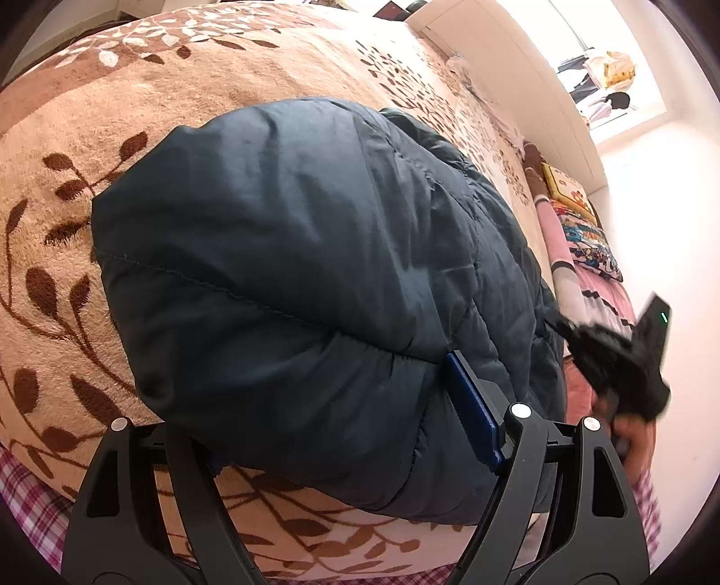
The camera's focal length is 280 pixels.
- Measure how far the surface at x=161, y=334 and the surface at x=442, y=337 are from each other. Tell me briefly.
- From the surface at x=161, y=334 to the surface at x=442, y=337 it is 10.0 cm.
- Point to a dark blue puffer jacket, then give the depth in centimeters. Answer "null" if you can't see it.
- x=315, y=279, 7.5 cm
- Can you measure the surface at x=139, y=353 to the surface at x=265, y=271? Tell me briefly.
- The estimated distance from the surface at x=265, y=271 to the surface at x=139, y=353 is 4.5 cm.
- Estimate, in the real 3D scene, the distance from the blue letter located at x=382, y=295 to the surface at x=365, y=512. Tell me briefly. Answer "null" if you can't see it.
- null
